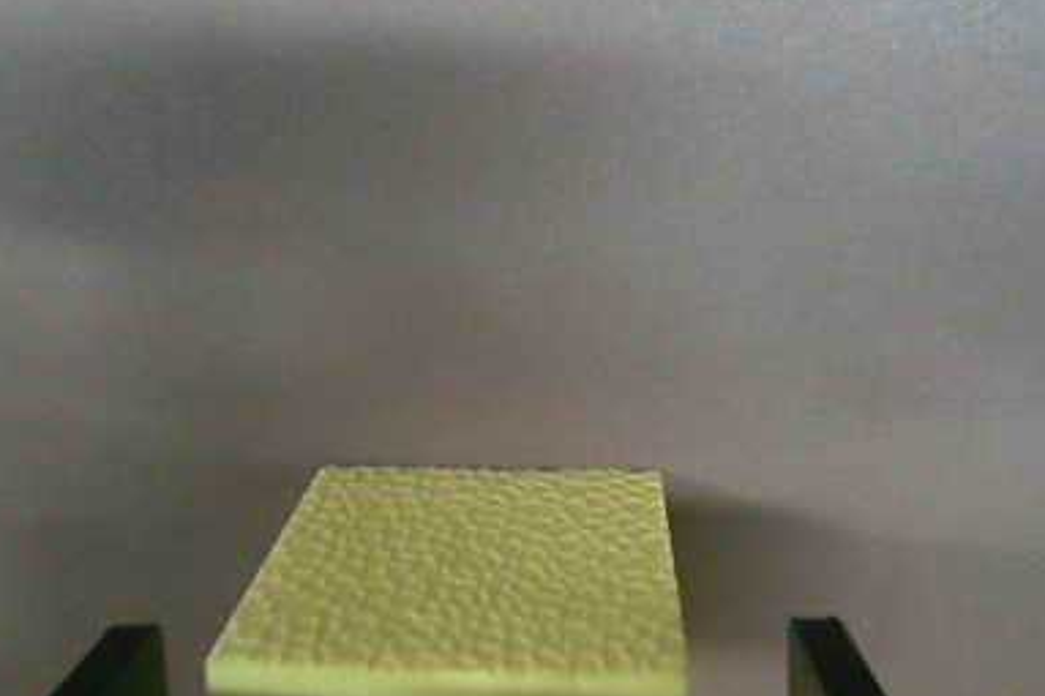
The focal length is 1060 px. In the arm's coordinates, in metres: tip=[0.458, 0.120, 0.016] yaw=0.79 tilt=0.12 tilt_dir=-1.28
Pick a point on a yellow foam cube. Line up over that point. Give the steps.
Yellow foam cube: pixel (448, 675)
Spot straight below the gripper: (479, 634)
Error right in the picture ≈ 0.001 m
Error up in the picture ≈ 0.018 m, ignoring height (the point only appears below the landing spot because of the viewpoint)
Picture right, in the arm's axes = (cos(yaw), sin(yaw)) = (cos(0.79), sin(0.79)) = (0.704, 0.710)
Picture up, in the arm's axes = (-sin(yaw), cos(yaw)) = (-0.710, 0.704)
Move = error right · picture right + error up · picture up = 0.001 · (0.704, 0.710) + 0.018 · (-0.710, 0.704) = (-0.012, 0.013) m
New position = tip + move = (0.458, 0.120) + (-0.012, 0.013) = (0.446, 0.133) m
Length of the move = √((-0.012)² + 0.013²) = 0.018 m
Lined up before the move (within 0.02 m)? 0.018 < 0.02, so yes
